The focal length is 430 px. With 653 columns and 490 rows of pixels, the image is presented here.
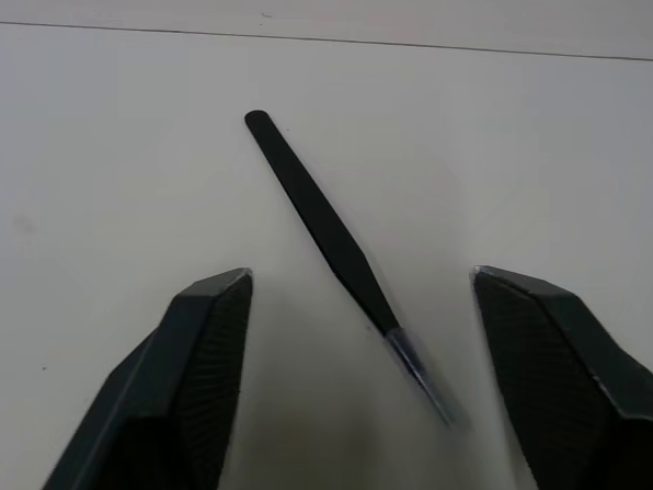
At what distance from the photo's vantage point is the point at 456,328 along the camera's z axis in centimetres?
9.8

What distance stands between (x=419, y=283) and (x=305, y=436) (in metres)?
0.044

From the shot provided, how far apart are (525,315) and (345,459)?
4.4 cm

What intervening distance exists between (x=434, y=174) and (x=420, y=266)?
0.029 metres

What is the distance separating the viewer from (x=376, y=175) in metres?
0.120

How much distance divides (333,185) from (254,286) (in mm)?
36

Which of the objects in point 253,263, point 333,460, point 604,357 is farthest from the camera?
point 253,263

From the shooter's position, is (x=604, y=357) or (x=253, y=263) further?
(x=253, y=263)

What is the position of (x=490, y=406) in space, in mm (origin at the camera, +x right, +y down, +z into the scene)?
(34, 34, 89)

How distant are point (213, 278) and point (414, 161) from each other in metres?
0.069

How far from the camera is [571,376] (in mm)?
62

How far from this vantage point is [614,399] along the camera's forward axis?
5.7cm

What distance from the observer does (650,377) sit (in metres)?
0.059

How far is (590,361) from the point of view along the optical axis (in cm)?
6.1

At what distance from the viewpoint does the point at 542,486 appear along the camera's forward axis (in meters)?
0.070

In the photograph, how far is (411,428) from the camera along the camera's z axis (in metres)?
0.087

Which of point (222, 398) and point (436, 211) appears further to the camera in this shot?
point (436, 211)

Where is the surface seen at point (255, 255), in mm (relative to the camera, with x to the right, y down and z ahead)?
(-18, 3, 109)

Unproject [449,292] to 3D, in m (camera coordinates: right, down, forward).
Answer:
(0.030, 0.011, 0.103)

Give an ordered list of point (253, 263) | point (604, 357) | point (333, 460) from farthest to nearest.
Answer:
1. point (253, 263)
2. point (333, 460)
3. point (604, 357)

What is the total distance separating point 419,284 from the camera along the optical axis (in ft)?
0.341

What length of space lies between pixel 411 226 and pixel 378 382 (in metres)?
0.041

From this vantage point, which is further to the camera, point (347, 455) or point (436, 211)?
point (436, 211)
